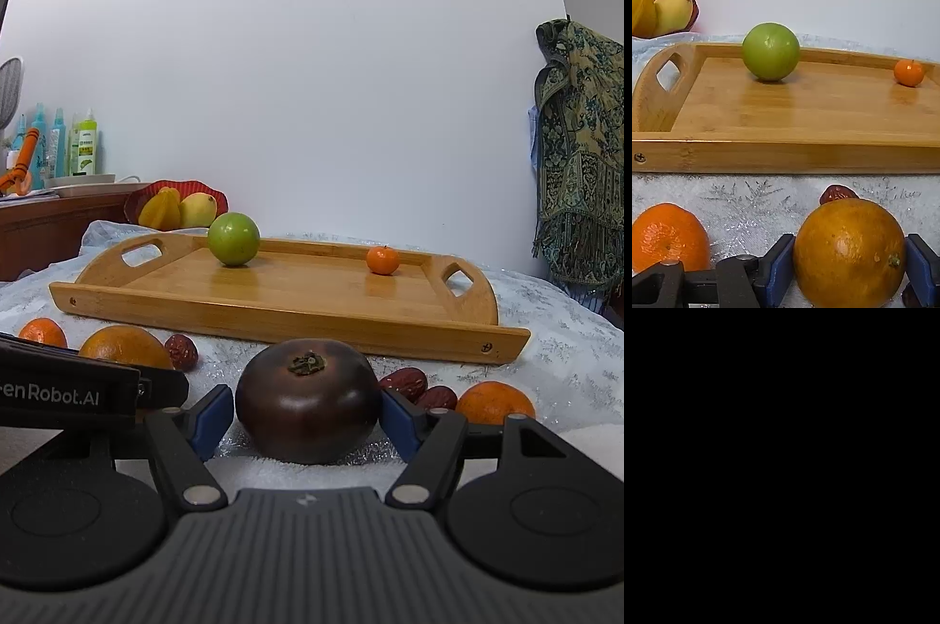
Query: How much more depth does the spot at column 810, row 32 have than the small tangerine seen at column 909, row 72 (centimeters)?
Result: about 37.7 centimetres
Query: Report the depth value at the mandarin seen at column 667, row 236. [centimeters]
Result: about 14.4 centimetres
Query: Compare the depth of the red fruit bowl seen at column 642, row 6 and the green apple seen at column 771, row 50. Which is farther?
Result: the red fruit bowl
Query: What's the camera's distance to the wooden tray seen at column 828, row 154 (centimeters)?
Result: about 22.0 centimetres
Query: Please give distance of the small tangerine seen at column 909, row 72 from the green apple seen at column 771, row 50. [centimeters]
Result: about 16.9 centimetres
